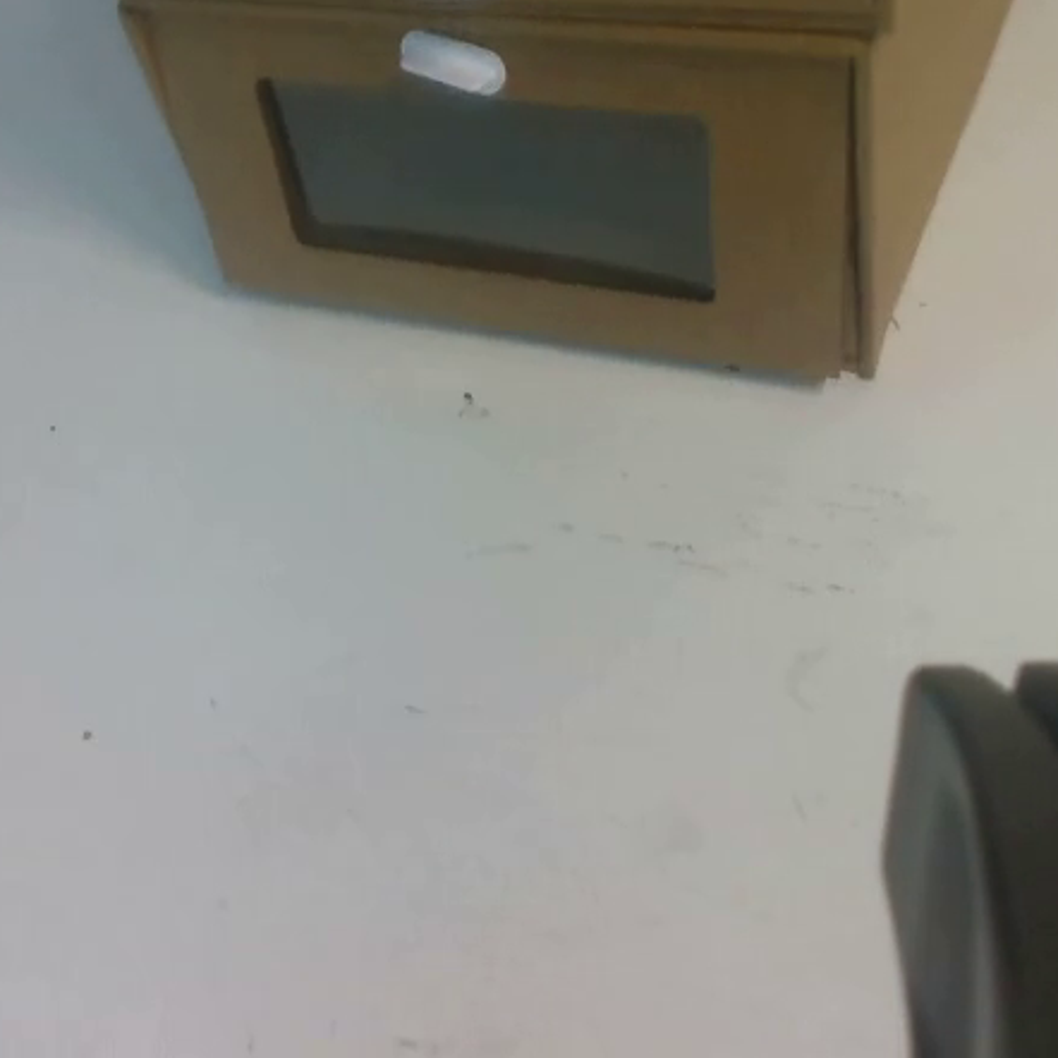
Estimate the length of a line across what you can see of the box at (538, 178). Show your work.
Physical size ≈ 31.3 cm
Edges: (209, 213), (959, 134)
Size in the image = √((959 - 209)² + (213 - 134)²) = 754 px
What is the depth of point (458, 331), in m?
0.620
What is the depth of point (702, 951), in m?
0.422
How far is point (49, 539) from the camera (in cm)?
59.1
